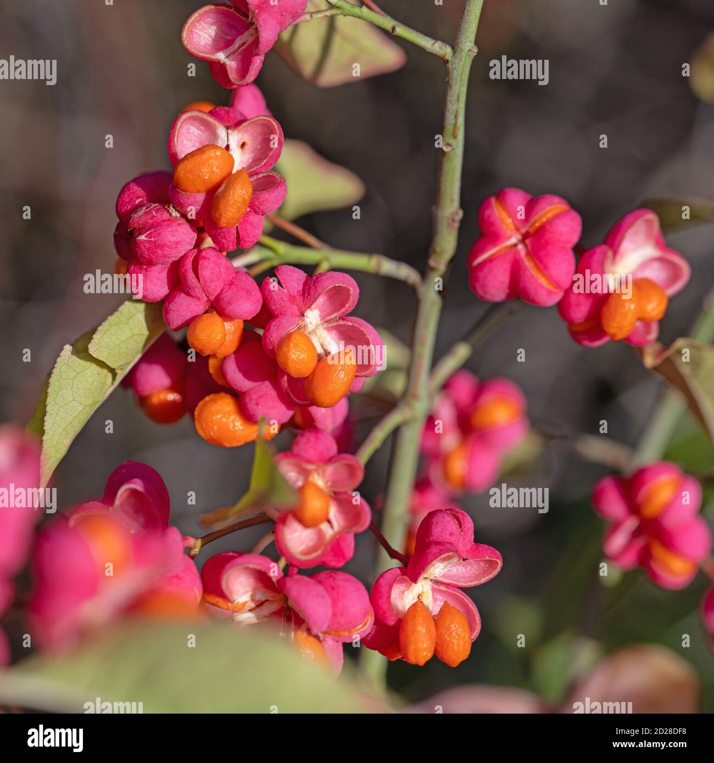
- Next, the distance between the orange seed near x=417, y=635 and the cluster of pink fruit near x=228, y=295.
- 4.6 centimetres.
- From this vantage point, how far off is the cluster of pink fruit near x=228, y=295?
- 14.1 centimetres.
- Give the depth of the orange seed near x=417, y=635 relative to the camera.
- 13.6 centimetres.
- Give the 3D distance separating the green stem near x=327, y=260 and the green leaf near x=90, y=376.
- 3.4 centimetres.
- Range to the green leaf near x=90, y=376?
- 14.6 centimetres.
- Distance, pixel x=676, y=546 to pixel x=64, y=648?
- 10.6 centimetres.
